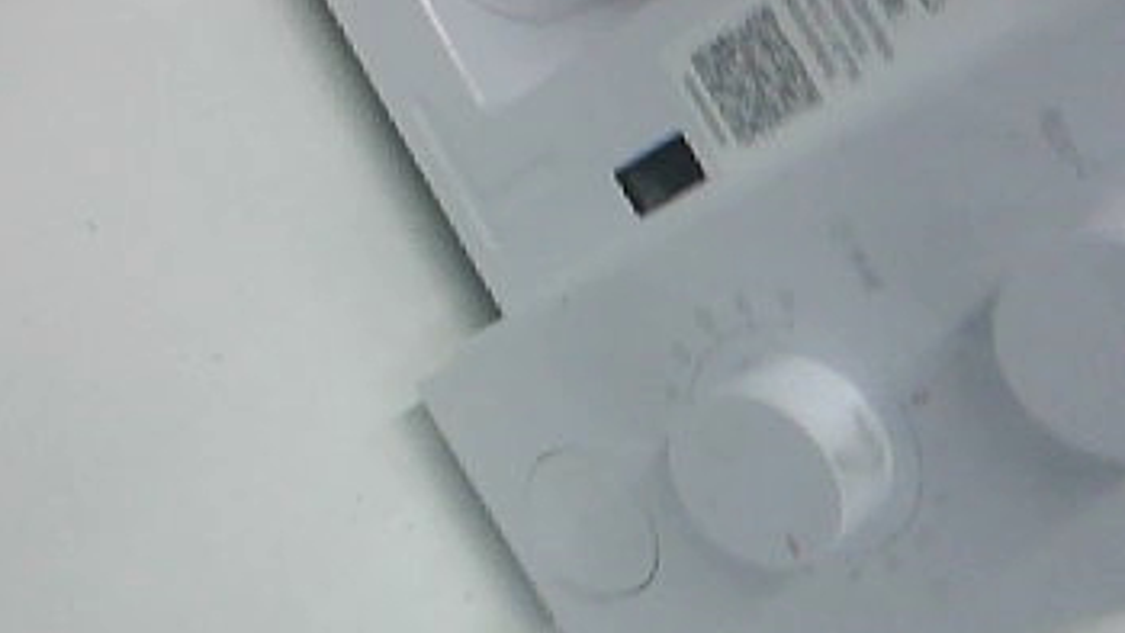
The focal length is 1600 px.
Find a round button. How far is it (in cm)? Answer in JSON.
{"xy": [782, 457], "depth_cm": 28.0}
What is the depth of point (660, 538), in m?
0.331
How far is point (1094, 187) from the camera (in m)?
0.238
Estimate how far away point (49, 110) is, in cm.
34.7
